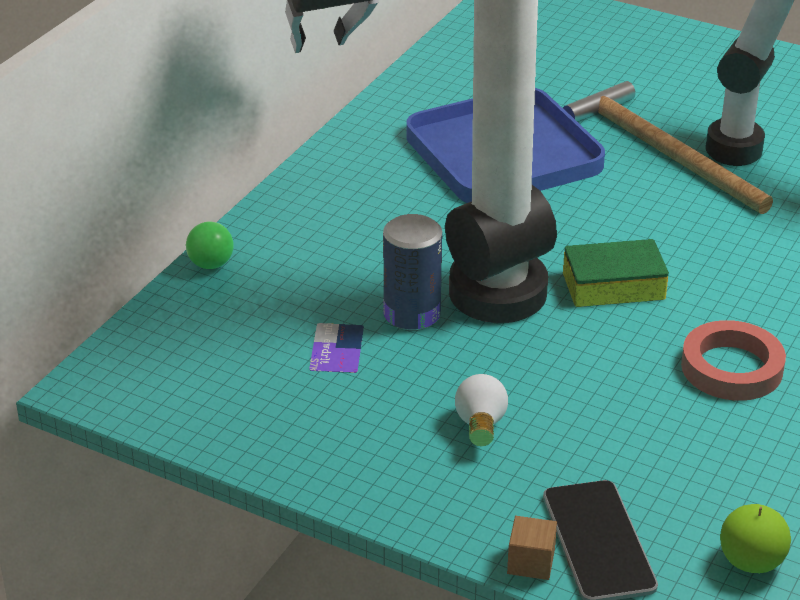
Depth to the block at (531, 547), please. Give it in feet. Leave out the unit.
Answer:
5.4
In three-dimensional space, how far apart are the spot at (397, 597) and the block at (531, 547), in feet? Leave out the unit.
Answer:
3.6
Let me know the depth of the spot at (596, 495). Give it in feet. Leave out the unit.
Answer:
5.8
Could you work out the distance between the bulb at (481, 406) and the ball at (209, 245), in feet? Leave out the unit.
Answer:
1.4
How much distance lies between the spot at (733, 82) and the spot at (753, 338), point to point, in feet? Leave out the unit.
Answer:
1.3
